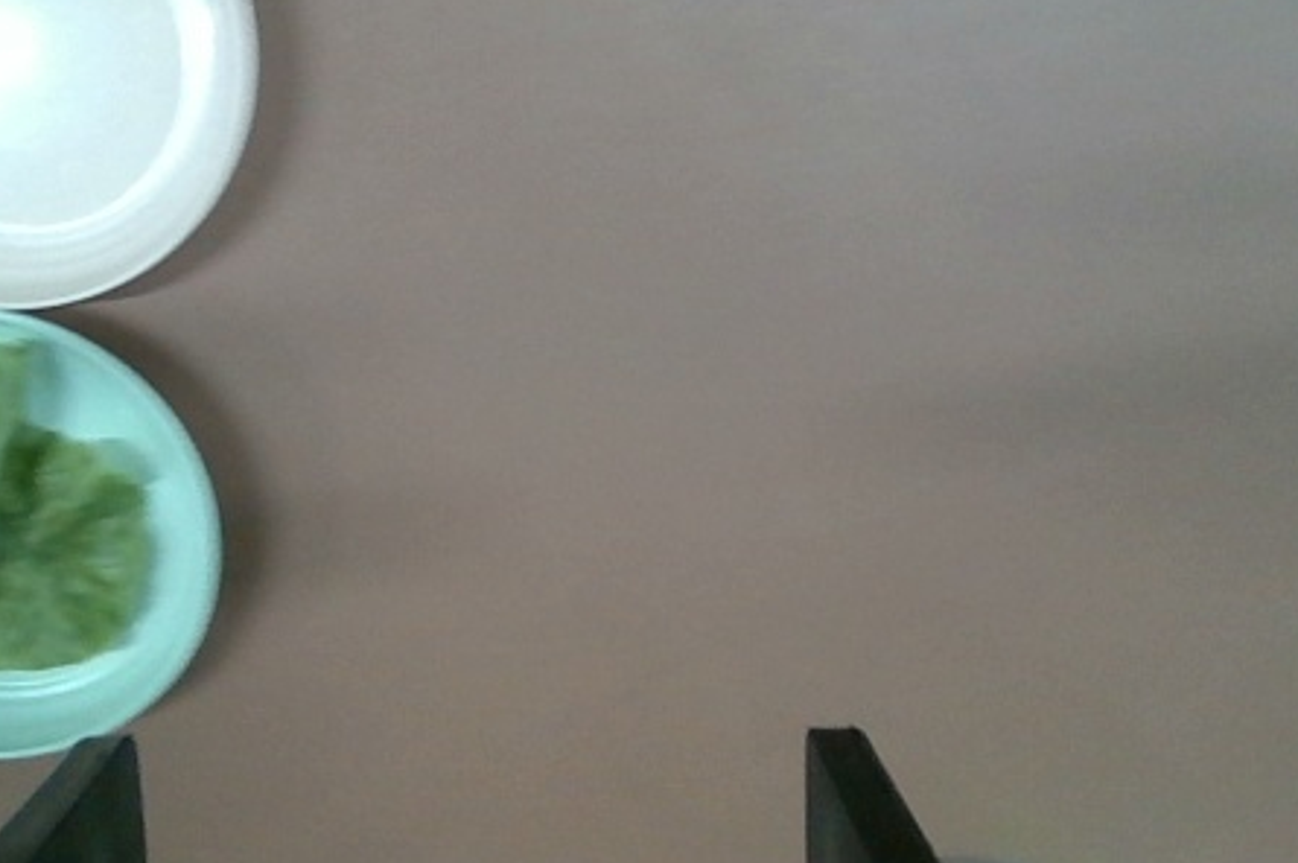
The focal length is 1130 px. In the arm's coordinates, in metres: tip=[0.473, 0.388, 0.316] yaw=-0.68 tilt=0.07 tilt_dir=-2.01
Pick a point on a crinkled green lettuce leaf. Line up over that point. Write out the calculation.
Crinkled green lettuce leaf: pixel (24, 523)
Spot straight below the gripper: (505, 337)
Offset right in the image ≈ -0.203 m
Offset up in the image ≈ -0.072 m
Image right, in the arm's axes = (cos(yaw), sin(yaw)) = (cos(-0.68), sin(-0.68)) = (0.778, -0.629)
Image up, in the arm's axes = (-sin(yaw), cos(yaw)) = (0.629, 0.778)
Move = offset right × image right + offset up × image up = -0.203 × (0.778, -0.629) + (-0.072) × (0.629, 0.778) = (-0.203, 0.072) m
Goal = tip + move = (0.473, 0.388) + (-0.203, 0.072) = (0.270, 0.460) m
Distance to move = √((-0.203)² + 0.072²) = 0.215 m
Lined up before the move (within 0.02 m)? 0.215 ≥ 0.02, so no
